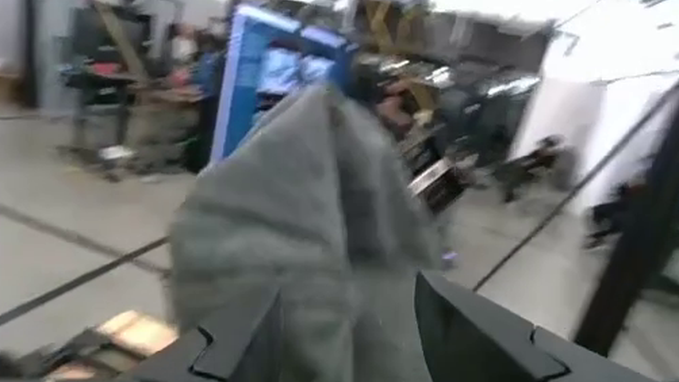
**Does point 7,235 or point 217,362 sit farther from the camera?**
point 7,235

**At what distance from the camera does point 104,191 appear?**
about 380cm

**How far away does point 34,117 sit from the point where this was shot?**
about 522cm

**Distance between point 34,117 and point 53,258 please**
about 363cm

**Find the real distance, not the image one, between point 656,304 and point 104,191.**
about 565cm

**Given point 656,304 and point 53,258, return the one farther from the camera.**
point 656,304

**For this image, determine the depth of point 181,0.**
about 489cm

